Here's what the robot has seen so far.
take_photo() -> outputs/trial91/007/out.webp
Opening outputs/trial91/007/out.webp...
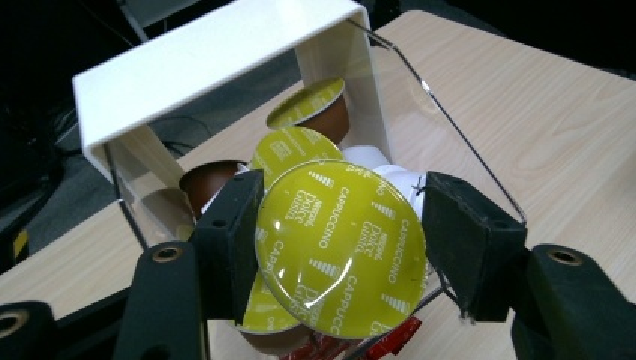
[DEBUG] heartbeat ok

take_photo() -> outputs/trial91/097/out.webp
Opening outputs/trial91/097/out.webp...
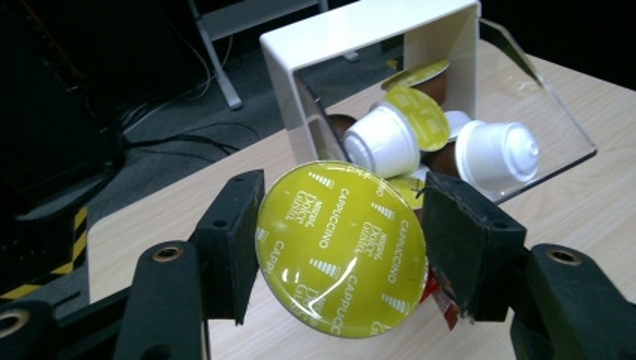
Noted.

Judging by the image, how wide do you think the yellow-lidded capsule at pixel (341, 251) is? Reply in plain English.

To grasp the yellow-lidded capsule at pixel (341, 251), the gripper must open about 4.9 centimeters.

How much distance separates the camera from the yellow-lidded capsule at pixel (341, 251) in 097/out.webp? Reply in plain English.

The distance from the camera to the yellow-lidded capsule at pixel (341, 251) in 097/out.webp comes out to 8.9 centimeters.

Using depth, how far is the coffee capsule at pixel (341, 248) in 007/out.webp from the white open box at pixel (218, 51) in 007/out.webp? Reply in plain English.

The segment joining the coffee capsule at pixel (341, 248) in 007/out.webp and the white open box at pixel (218, 51) in 007/out.webp has a length of 11.4 centimeters.

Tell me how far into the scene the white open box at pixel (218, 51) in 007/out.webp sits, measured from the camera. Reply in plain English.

Looking through the camera, the white open box at pixel (218, 51) in 007/out.webp is about 15.2 centimeters away.

